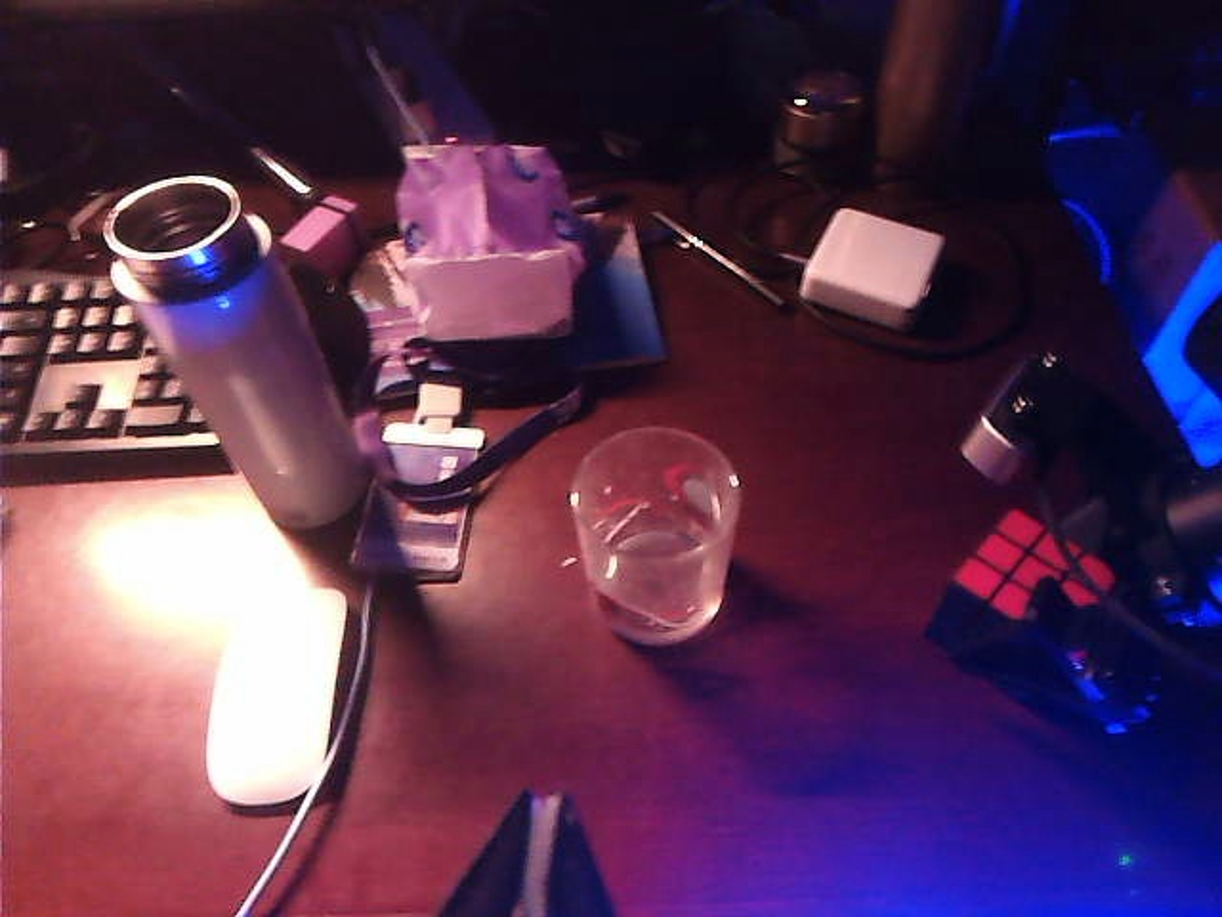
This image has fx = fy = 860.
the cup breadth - 3.1 inches
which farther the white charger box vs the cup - the white charger box
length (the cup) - 4.5 inches
